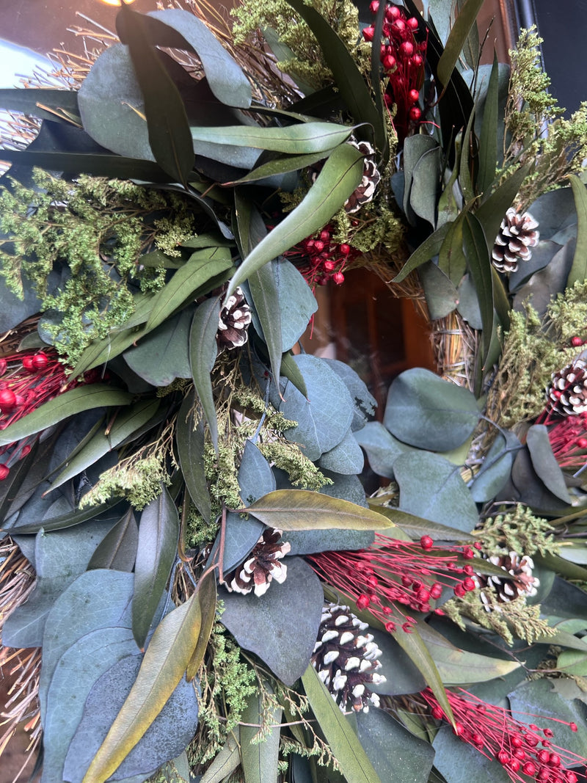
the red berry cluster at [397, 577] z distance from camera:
374 millimetres
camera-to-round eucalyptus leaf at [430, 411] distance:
411 millimetres
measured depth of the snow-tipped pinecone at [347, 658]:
345 millimetres
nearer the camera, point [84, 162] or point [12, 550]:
point [84, 162]
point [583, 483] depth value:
420 millimetres
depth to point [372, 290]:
460 millimetres
